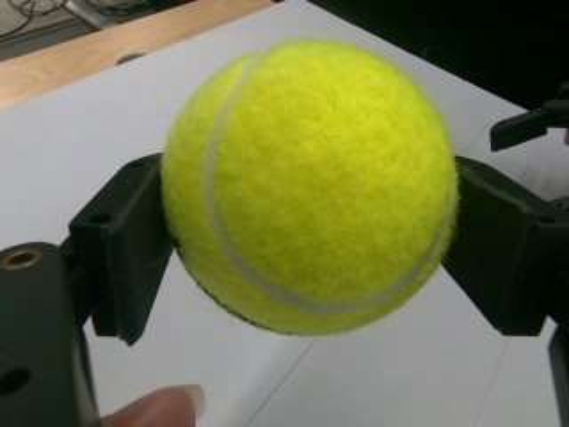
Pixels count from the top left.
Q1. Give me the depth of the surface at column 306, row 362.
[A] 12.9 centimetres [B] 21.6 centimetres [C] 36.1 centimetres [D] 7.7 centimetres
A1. B

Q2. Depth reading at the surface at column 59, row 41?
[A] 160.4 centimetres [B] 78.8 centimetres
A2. A

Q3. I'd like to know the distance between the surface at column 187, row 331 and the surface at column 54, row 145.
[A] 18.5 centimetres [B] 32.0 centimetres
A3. A

